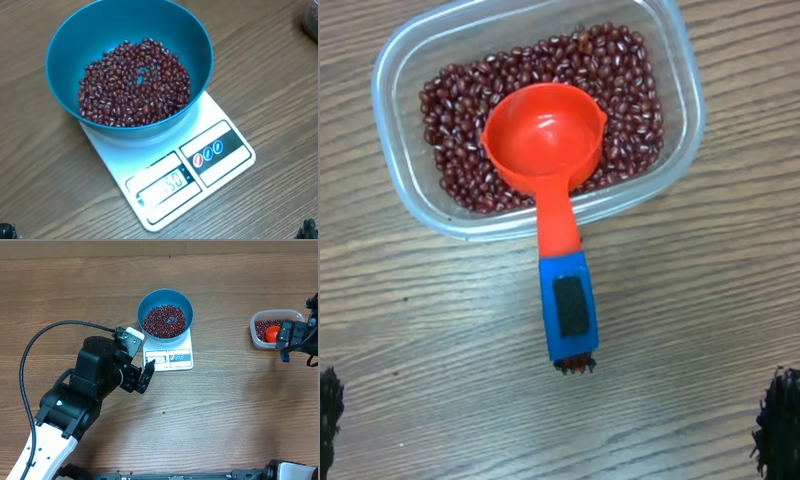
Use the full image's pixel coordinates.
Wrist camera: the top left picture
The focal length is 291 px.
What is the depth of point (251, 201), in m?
0.33
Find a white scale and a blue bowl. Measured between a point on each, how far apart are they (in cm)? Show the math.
White scale: at (217, 151), depth ≈ 33.6 cm
Blue bowl: at (130, 66), depth ≈ 35.3 cm
Offset across the image ≈ 14.4 cm
Depth offset = 35.3 − 33.6 = 1.7 cm
Total distance = √(offset across the image² + depth offset²) = √(14.4² + 1.7²) = 14.5 cm
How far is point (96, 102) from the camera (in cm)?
32.7
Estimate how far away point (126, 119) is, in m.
0.32
